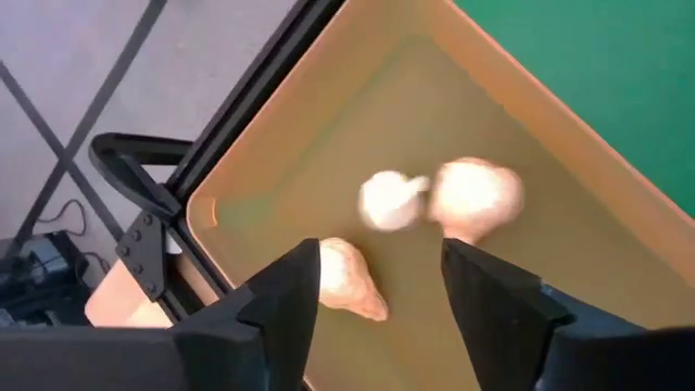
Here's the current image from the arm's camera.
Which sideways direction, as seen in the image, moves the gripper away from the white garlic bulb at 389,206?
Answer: left
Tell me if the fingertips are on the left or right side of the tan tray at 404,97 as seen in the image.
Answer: left
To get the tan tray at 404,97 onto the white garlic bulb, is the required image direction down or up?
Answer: down
